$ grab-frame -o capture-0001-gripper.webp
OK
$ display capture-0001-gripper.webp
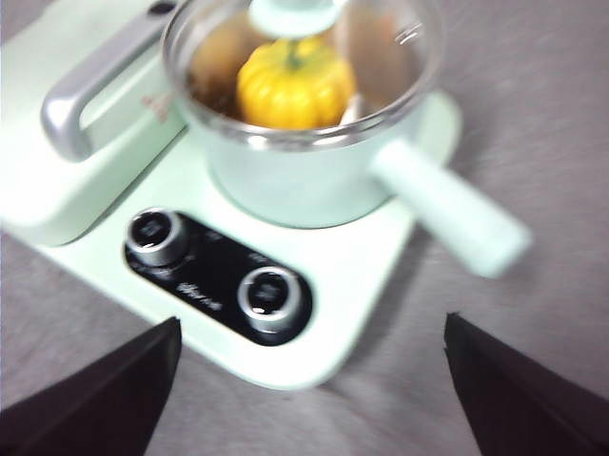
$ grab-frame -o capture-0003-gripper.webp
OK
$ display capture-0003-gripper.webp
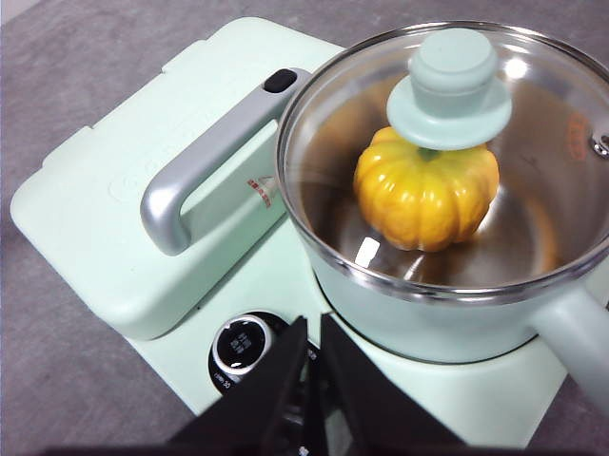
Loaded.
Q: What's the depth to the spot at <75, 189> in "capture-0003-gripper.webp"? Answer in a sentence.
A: The depth is 29.4 centimetres.
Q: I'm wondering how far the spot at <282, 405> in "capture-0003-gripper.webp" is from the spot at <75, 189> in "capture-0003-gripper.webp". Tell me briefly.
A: Just about 27.2 centimetres.
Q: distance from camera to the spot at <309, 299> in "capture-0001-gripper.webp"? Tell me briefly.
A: Estimated at 25.7 centimetres.
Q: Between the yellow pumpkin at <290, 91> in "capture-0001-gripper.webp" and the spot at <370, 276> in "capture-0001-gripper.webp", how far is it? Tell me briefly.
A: Estimated: 13.0 centimetres.
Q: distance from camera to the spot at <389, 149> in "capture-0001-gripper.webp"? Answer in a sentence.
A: That's 23.0 centimetres.
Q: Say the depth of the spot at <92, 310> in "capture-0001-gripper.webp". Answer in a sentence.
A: It's about 32.1 centimetres away.
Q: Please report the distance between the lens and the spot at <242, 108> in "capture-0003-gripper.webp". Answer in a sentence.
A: I'd estimate 25.3 centimetres.
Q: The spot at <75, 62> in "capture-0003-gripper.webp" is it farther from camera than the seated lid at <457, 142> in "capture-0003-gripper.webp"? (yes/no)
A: yes
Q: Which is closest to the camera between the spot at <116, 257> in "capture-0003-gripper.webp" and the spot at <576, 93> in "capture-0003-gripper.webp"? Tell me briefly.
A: The spot at <576, 93> in "capture-0003-gripper.webp".
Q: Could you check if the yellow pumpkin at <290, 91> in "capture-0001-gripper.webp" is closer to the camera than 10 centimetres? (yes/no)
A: no
